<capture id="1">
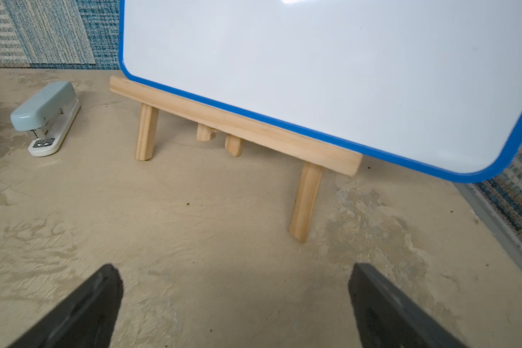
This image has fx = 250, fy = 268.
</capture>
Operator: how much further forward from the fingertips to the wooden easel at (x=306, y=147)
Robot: Approximately 84 millimetres.
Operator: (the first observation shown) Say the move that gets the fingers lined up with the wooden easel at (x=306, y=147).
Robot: Right 47 millimetres and up 9 millimetres.
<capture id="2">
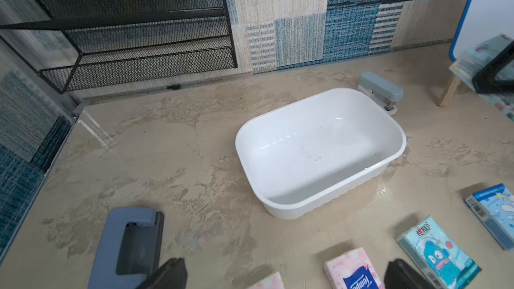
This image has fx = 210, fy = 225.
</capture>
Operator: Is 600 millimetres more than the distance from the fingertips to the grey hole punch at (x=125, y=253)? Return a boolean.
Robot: True
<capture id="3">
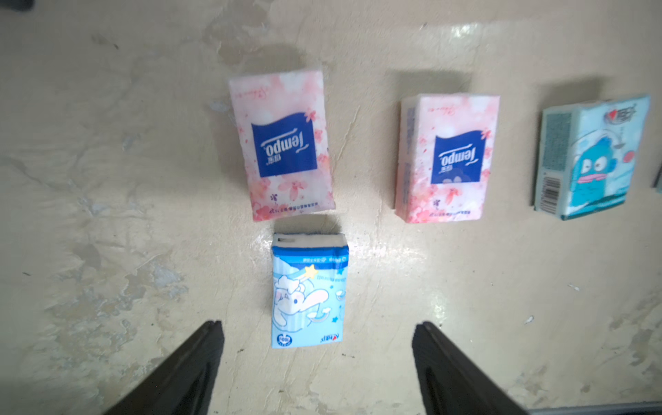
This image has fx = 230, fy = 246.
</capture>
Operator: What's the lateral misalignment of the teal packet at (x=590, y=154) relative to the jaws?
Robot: Right 175 millimetres.
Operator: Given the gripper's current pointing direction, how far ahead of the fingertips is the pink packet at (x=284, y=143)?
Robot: Approximately 61 millimetres.
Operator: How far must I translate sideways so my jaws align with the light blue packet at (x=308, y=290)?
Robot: Left 8 millimetres.
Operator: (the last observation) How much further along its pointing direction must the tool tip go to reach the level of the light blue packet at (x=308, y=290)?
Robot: Approximately 47 millimetres.
